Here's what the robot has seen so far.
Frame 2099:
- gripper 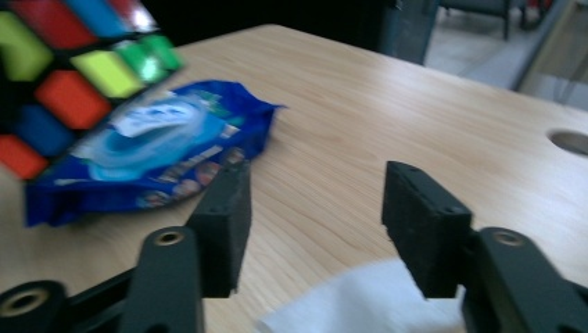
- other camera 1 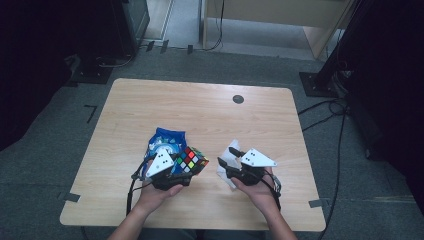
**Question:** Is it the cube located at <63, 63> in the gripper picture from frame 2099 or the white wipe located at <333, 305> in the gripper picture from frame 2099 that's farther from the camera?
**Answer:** The white wipe is farther.

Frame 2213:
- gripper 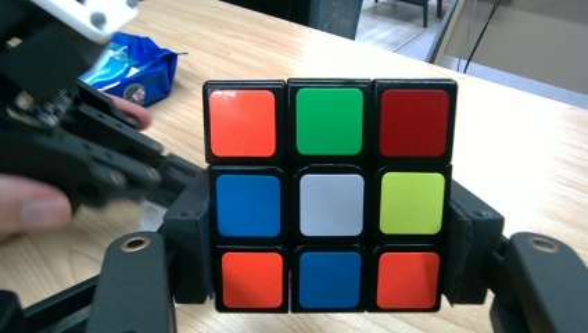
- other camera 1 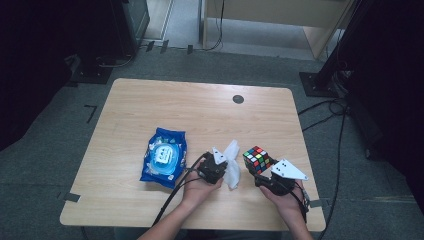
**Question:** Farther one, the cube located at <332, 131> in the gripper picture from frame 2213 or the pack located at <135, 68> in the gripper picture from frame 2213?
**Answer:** I'd go with the pack.

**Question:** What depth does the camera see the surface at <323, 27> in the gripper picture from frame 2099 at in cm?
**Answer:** Maybe 143.2 centimeters.

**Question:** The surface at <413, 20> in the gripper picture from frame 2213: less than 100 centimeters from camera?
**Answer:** No.

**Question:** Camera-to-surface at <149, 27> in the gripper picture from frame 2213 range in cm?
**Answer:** 47.4 centimeters from the camera.

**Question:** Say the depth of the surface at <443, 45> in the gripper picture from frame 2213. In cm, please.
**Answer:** I'd estimate 143.2 centimeters.

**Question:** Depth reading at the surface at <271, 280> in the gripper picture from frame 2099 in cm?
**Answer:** 18.8 centimeters, roughly.

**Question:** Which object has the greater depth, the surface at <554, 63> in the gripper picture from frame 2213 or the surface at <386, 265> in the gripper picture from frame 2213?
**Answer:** The surface at <554, 63> in the gripper picture from frame 2213 is the farther one.

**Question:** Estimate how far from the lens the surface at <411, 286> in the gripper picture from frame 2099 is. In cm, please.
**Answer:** Somewhere near 18.3 centimeters.

